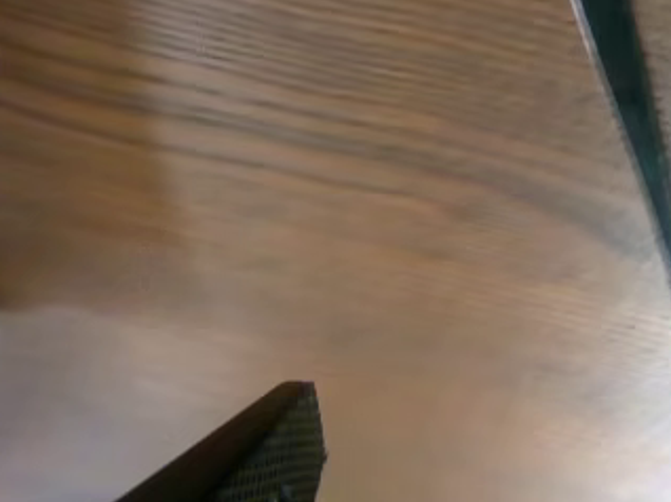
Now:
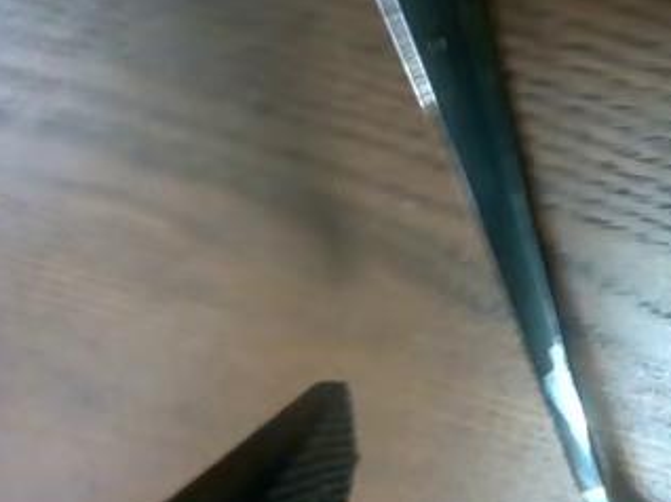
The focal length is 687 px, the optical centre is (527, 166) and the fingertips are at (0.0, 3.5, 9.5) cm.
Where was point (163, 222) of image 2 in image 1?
[432, 206]
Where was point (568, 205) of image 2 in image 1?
out of view
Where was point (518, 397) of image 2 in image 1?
[649, 314]
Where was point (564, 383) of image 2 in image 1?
out of view
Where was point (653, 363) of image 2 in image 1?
out of view
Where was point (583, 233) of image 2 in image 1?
out of view
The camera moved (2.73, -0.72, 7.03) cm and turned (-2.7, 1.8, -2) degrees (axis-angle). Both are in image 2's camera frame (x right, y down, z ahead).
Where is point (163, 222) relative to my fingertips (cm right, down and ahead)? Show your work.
Same point in image 1: (432, 206)
Lens distortion: small
With the camera's turn undone = (432, 206) rotated by (2.7, -1.8, 2) degrees = (409, 170)
Parallax in x = 409 - 163 = 246 px
Pixels from centre = 409 - 527 = -118 px
Depth = (focal length * move right - pixels from centre * move ahead) / parallax = (687 * 2.73 - (-118) * 7.03) / 246 = (1875.51 - (-829.54)) / 246 = 2705.05 / 246 = 11.0 cm
Right of the camera = (x - centre x) * depth / focal length = (163 - 527) * 11.0 / 687 = -5.8 cm
Down from the camera = (y - centre y) * depth / focal length = (222 - 166) * 11.0 / 687 = 0.9 cm
Offset = (right, down, depth) - fingertips = (-5.8, 0.9, 11.0) - (0.0, 3.5, 9.5) = (-5.8, -2.6, 1.5) cm
Between the fingers? no
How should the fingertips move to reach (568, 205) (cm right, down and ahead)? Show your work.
Same point in image 1: out of view, so can't triangulate
Depth ~ 9.2 cm
Right of the camera = (x - centre x) * depth / focal length = (568 - 527) * 9.2 / 687 = 0.5 cm
Down from the camera = (y - centre y) * depth / focal length = (205 - 166) * 9.2 / 687 = 0.5 cm
Offset = (right, down, depth) - fingertips = (0.5, 0.5, 9.2) - (0.0, 3.5, 9.5) = (0.5, -3.0, -0.3) cm
Between the fingers? no
